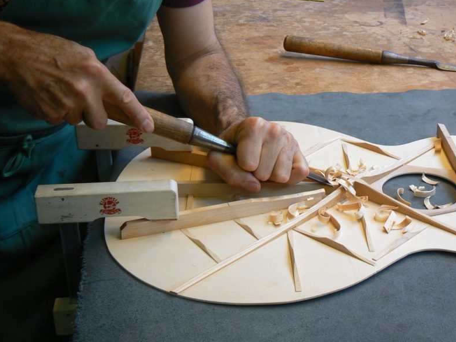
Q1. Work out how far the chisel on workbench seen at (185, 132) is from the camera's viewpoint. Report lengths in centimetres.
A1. That's 93.2 centimetres.

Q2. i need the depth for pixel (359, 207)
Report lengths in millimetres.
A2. Close to 967 millimetres.

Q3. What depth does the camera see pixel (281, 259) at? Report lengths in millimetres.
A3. Pixel (281, 259) sits about 895 millimetres away.

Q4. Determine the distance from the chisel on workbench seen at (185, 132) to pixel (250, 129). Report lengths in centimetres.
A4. roughly 9.0 centimetres

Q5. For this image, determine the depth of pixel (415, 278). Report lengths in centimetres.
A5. It's about 89.4 centimetres away.

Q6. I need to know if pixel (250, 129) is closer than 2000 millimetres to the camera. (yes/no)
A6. Yes

